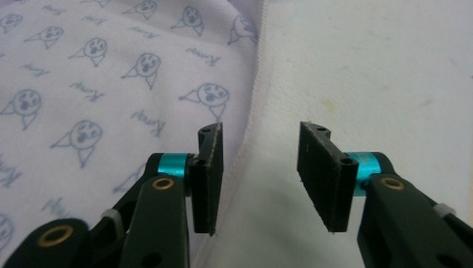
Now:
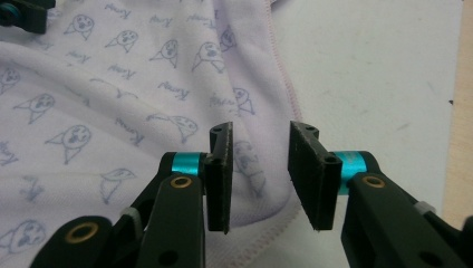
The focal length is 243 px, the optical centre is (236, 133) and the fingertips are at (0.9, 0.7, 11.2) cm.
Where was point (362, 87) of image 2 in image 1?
[381, 63]
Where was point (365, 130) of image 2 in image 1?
[386, 106]
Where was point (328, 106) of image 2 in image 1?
[347, 82]
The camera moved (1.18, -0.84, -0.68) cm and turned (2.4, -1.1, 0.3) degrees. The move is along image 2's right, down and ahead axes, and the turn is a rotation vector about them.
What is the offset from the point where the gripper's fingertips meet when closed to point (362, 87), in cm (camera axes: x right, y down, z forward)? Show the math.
In image 1: (381, 63)
Lens distortion: small
Without the rotation = (381, 63) rotated by (-2.4, 1.1, -0.3) degrees = (385, 72)
Shift in x = 385 - 362 = 23 px
Pixels from centre = 385 - 236 = 149 px
Depth = (focal length × move right - pixels from centre × move ahead) / shift = (243 × 1.18 - 149 × (-0.68)) / 23 = (286.74 - (-101.32)) / 23 = 388.06 / 23 = 16.9 cm
Right of the camera = (x - centre x) × depth / focal length = (362 - 236) × 16.9 / 243 = 8.8 cm
Down from the camera = (y - centre y) × depth / focal length = (87 - 133) × 16.9 / 243 = -3.2 cm
From the fingertips = (right, down, depth) - fingertips = (8.8, -3.2, 16.9) - (0.9, 0.7, 11.2) = (7.9, -3.9, 5.7) cm
Is that point where the fingertips would close? no
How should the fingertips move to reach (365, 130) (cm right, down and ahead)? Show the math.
In image 1: (386, 106)
Lens distortion: small
Without the rotation = (386, 106) rotated by (-2.4, 1.1, -0.3) degrees = (392, 115)
Shift in x = 392 - 365 = 27 px
Pixels from centre = 392 - 236 = 156 px
Depth = (focal length × move right - pixels from centre × move ahead) / shift = (243 × 1.18 - 156 × (-0.68)) / 27 = (286.74 - (-106.08)) / 27 = 392.82 / 27 = 14.5 cm
Right of the camera = (x - centre x) × depth / focal length = (365 - 236) × 14.5 / 243 = 7.7 cm
Down from the camera = (y - centre y) × depth / focal length = (130 - 133) × 14.5 / 243 = -0.2 cm
From the fingertips = (right, down, depth) - fingertips = (7.7, -0.2, 14.5) - (0.9, 0.7, 11.2) = (6.8, -0.9, 3.3) cm
Is that point where the fingertips would close? no
